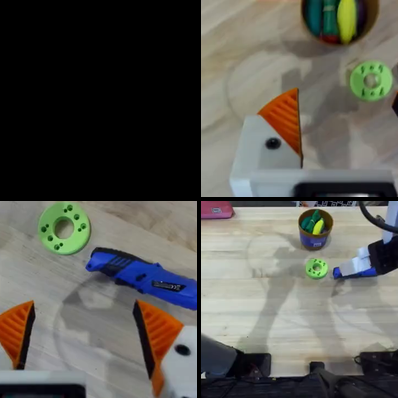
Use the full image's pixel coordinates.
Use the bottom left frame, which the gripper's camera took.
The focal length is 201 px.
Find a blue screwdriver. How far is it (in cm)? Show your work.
Position in the image: (149, 280)
Endpoints: (149, 294), (159, 264)
Span in the image = sqrt((159 - 149)^2 + (294 - 264)^2) = 32 px
Physical span: about 5.1 cm
Distance from the camera = focal length * physical span / span in the image = 201 * 5.1 / 32 = 32.0 cm
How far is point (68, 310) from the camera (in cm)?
37.4
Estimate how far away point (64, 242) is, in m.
0.342
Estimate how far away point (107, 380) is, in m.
0.380
